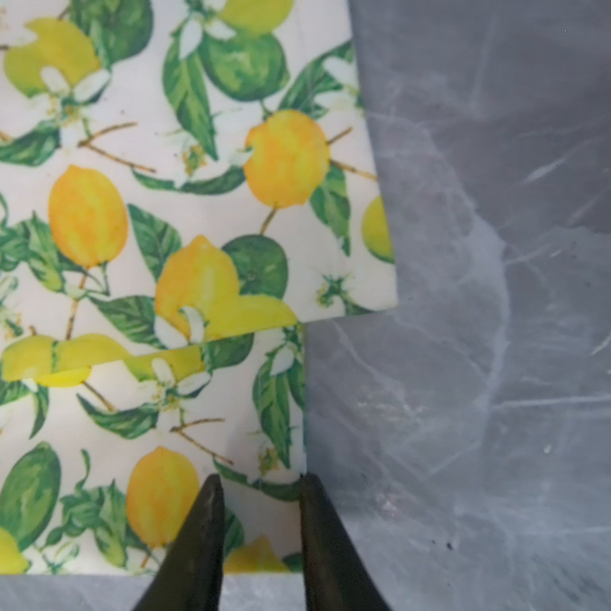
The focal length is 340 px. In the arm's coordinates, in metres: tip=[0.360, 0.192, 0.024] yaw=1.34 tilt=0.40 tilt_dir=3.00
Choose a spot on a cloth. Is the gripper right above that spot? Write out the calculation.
Cloth: pixel (80, 265)
Where the gripper would land: (265, 479)
Error right in the image ≈ -0.053 m
Error up in the image ≈ 0.058 m
Image right, in the arm's axes = (cos(yaw), sin(yaw)) = (cos(1.34), sin(1.34)) = (0.229, 0.973)
Image up, in the arm's axes = (-sin(yaw), cos(yaw)) = (-0.973, 0.229)
Move = error right × image right + error up × image up = -0.053 × (0.229, 0.973) + 0.058 × (-0.973, 0.229) = (-0.069, -0.038) m
Goal = tip + move = (0.360, 0.192) + (-0.069, -0.038) = (0.291, 0.154) m
Length of the move = √((-0.069)² + (-0.038)²) = 0.079 m
Lined up (within 0.02 m)? 0.079 ≥ 0.02, so no
